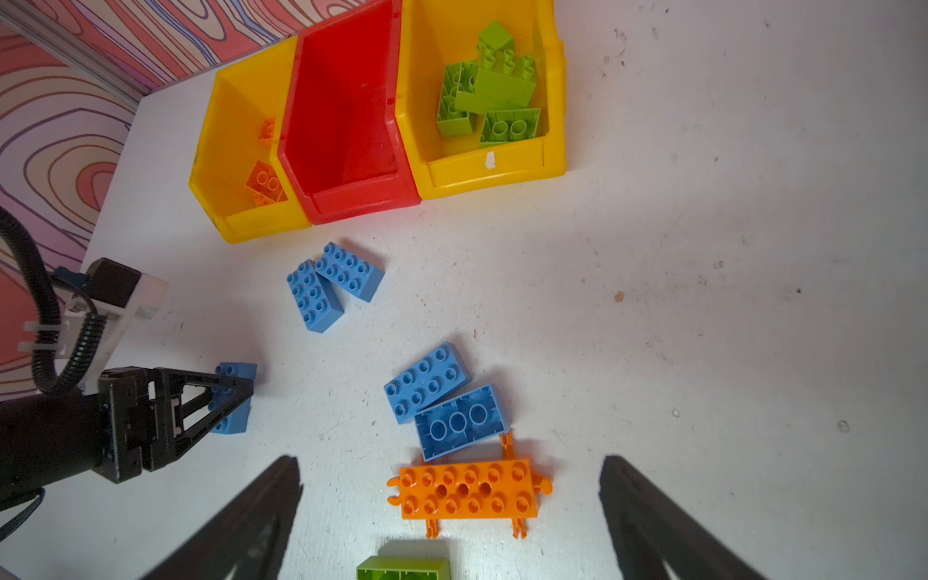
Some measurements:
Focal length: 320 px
> Let's figure out how wide the studs-up blue brick seen at (x=440, y=373) is. Round it. Don't use digits.
Three centimetres.
> the blue lego seen at (x=343, y=268) broader than 8 centimetres
Write 1 for yes and 0 for no.
0
> how far away is the studs-up blue brick seen at (x=440, y=373) from the camera in this shot
Round it. Don't use digits.
Twenty-five centimetres.
> How long is the studs-up blue brick seen at (x=440, y=373)? Round it. Don't use digits.
Seven centimetres.
